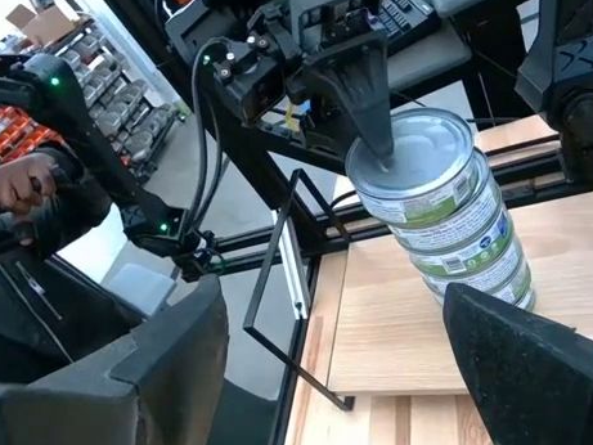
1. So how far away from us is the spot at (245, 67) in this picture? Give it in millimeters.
The depth is 301 mm.
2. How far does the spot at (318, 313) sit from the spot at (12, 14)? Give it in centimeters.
I'd say 404.1 cm.
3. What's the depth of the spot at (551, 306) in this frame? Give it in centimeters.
Approximately 35.4 cm.
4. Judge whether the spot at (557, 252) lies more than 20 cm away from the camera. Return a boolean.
true
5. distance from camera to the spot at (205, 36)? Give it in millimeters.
Looks like 343 mm.
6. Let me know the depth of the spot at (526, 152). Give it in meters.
Maybe 0.517 m.
